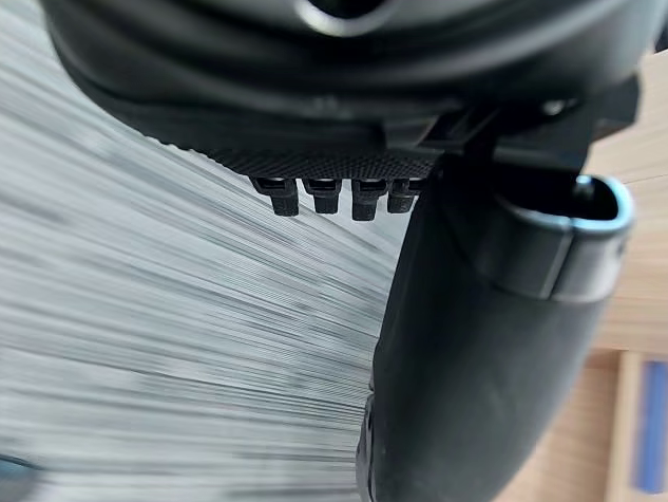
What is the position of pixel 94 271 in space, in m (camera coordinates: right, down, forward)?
(-0.364, 0.031, 0.494)

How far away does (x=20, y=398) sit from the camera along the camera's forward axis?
17.08 inches

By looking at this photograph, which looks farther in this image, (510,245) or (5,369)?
(5,369)

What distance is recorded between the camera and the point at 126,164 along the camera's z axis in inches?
20.80

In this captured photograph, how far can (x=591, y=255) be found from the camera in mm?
41

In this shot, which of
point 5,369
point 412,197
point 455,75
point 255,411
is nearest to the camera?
point 455,75

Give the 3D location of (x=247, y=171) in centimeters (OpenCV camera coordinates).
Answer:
(-2.3, -2.1, 8.7)

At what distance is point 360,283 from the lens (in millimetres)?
800

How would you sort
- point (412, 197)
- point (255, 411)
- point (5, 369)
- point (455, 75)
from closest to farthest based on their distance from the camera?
1. point (455, 75)
2. point (412, 197)
3. point (5, 369)
4. point (255, 411)

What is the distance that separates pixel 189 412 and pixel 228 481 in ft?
0.530

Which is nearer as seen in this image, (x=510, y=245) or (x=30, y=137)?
(x=510, y=245)

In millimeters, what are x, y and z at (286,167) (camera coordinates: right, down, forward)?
(-11, -20, 77)

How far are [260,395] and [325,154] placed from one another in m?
0.662

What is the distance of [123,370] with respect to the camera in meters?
0.505

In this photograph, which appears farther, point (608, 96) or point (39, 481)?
point (39, 481)

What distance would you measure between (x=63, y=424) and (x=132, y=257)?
26.0 cm

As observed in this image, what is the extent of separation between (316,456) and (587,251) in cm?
80.5

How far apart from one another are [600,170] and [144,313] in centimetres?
113.7

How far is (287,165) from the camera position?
0.243 feet

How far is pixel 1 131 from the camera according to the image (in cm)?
44.6

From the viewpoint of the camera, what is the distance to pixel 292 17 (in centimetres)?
3.9

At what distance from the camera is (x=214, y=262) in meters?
0.594

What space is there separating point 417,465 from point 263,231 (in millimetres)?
622
